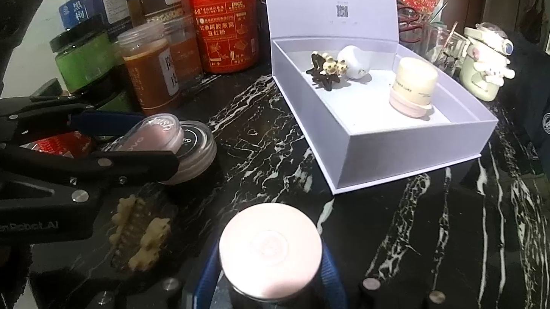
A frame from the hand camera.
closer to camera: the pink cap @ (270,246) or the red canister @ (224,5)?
The pink cap.
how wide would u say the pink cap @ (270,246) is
48 mm.
